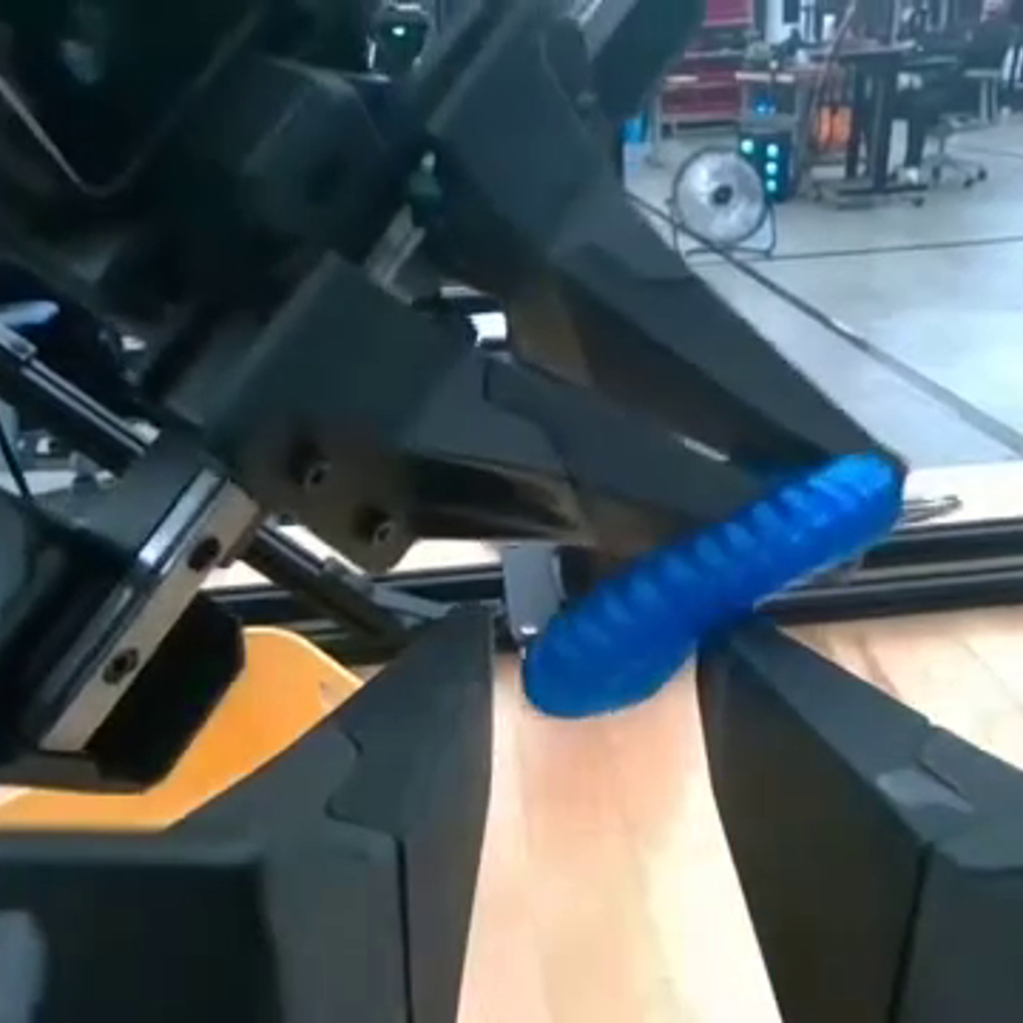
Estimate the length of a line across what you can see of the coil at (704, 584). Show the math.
Physical span ~ 5.2 cm
Opposite edges: (532, 699), (890, 461)
Span in the image = sqrt((890 - 532)**2 + (699 - 461)**2) = 430 px
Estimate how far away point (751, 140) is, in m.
4.465
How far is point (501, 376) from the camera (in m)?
0.124
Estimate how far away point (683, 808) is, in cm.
43.6
